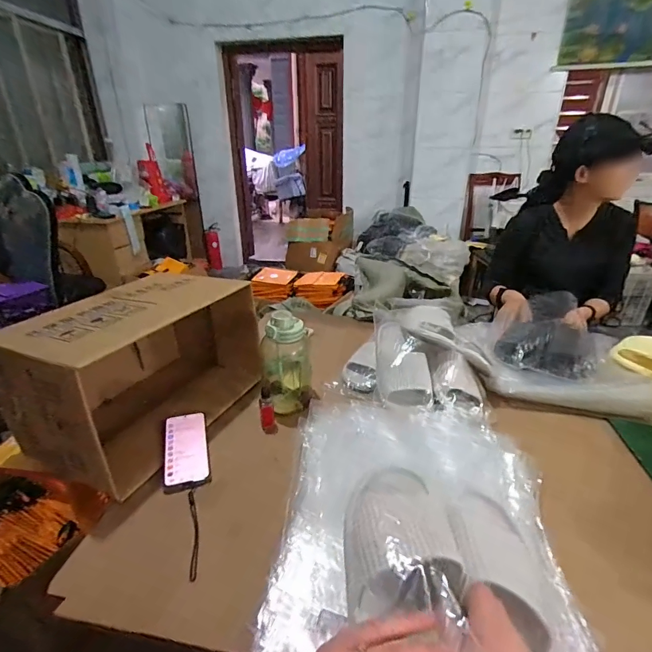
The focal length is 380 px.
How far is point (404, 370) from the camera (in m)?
0.829
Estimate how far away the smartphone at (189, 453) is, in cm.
69.6
